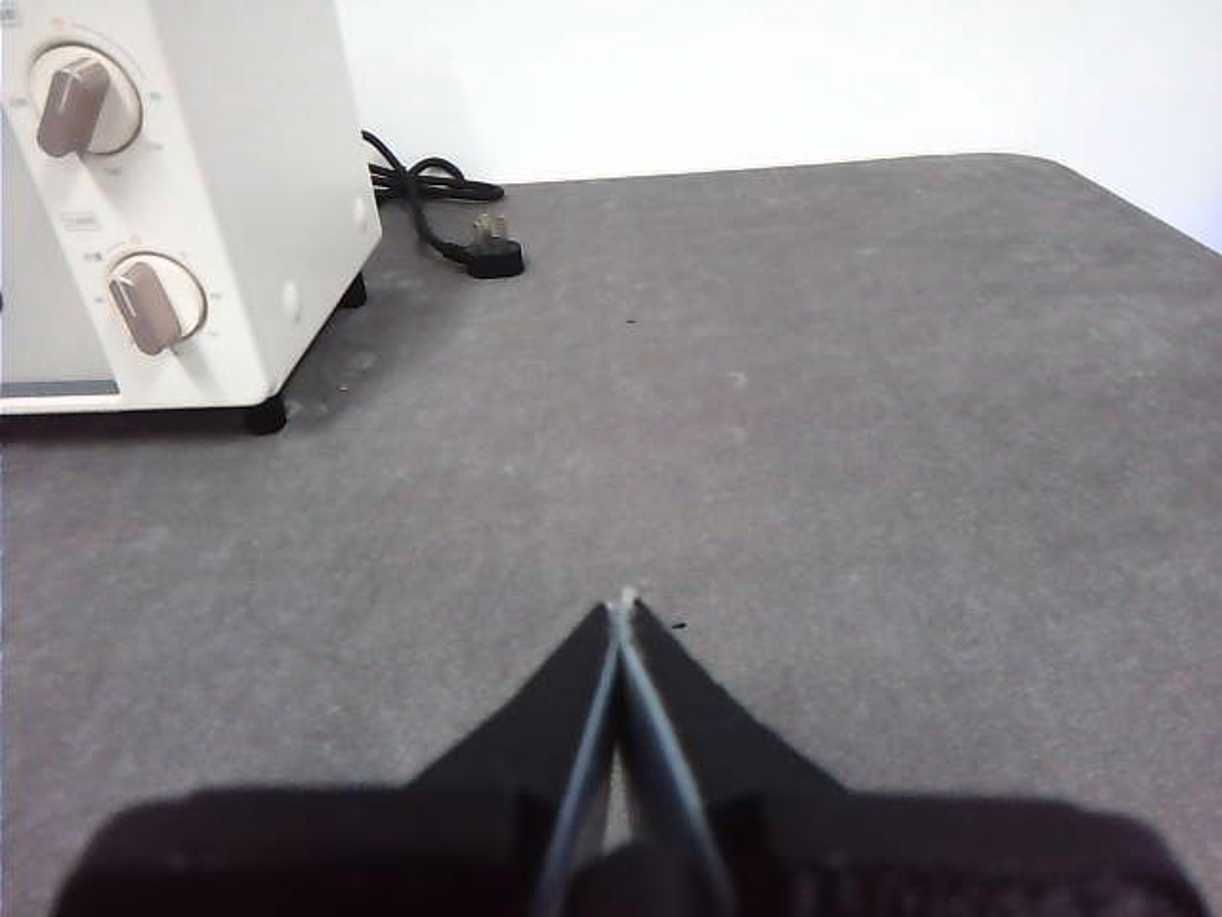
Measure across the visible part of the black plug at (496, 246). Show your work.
True size: about 3.4 cm
Edges: (468, 246), (520, 246)
Apparent size = 520 - 468 = 52 px
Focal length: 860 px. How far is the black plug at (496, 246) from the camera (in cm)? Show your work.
Distance from the camera = focal length * true size / apparent size = 860 * 3.4 / 52 = 56.2 cm
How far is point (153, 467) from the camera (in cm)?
38.2
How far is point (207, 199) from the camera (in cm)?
32.2
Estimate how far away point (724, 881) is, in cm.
6.9
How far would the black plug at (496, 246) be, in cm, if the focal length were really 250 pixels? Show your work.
Distance from the camera = focal length * true size / apparent size = 250 * 3.4 / 52 = 16.3 cm
